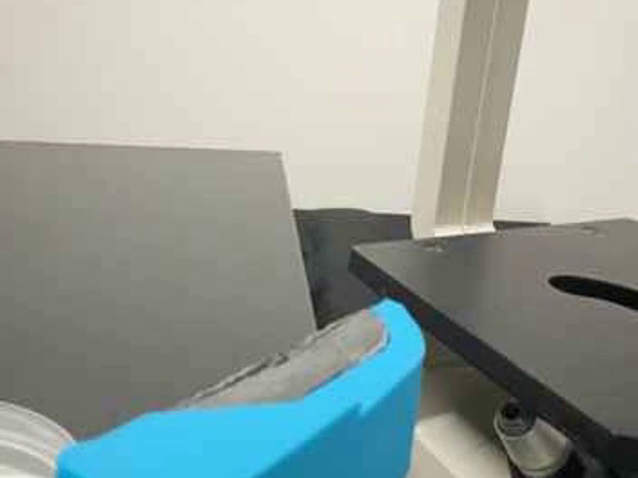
The z-distance from the camera to the point at (174,216) is 46.8 centimetres.
Between the point at (205,277) and the point at (334,40), the one lying at greater depth is the point at (334,40).
Measured from the camera, the point at (502,306) is 31.3 centimetres away.
From the viewpoint of this photo, the point at (95,346) is 30.8 centimetres away.
